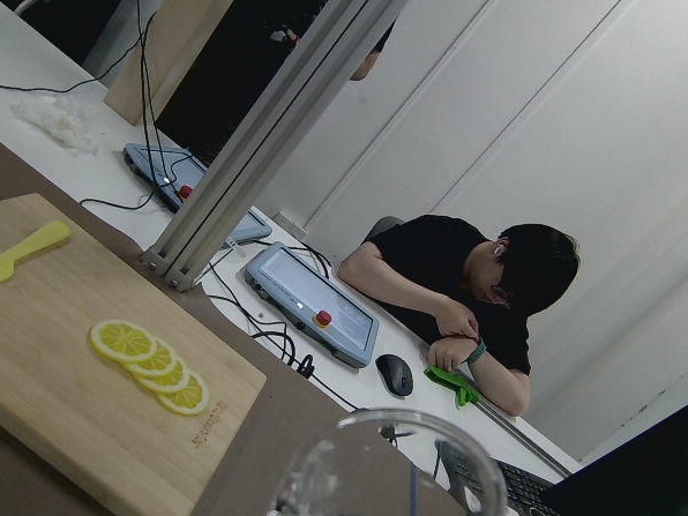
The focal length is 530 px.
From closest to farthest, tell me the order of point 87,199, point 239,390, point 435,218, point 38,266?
point 38,266 < point 239,390 < point 87,199 < point 435,218

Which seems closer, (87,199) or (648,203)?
(87,199)

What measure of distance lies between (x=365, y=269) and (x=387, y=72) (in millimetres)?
1396

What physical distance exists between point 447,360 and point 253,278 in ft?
1.737

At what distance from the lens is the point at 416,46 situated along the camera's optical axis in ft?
7.654

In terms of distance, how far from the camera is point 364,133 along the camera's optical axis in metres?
2.464

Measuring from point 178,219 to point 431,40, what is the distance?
2.012 meters

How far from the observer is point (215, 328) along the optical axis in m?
0.629

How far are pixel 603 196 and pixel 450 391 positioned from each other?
1605 millimetres

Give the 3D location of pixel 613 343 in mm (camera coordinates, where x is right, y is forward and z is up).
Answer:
(1163, 2314, -369)

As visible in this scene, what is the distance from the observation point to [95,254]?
0.567 metres

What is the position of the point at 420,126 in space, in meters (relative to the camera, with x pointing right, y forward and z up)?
(0.349, 2.423, 0.599)

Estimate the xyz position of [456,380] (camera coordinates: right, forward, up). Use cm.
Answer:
(26.7, 127.4, -29.1)

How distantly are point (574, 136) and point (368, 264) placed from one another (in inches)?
60.39

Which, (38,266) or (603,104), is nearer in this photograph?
(38,266)

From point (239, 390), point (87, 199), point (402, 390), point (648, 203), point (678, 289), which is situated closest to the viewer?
point (239, 390)

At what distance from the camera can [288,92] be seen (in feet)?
1.829

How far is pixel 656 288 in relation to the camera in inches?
90.30

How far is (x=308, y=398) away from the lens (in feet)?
2.141

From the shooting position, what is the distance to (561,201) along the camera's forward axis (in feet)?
8.023

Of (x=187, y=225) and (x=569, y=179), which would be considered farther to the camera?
(x=569, y=179)

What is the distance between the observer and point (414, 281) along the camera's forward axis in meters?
1.385

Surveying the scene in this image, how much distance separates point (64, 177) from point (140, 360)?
53.9cm
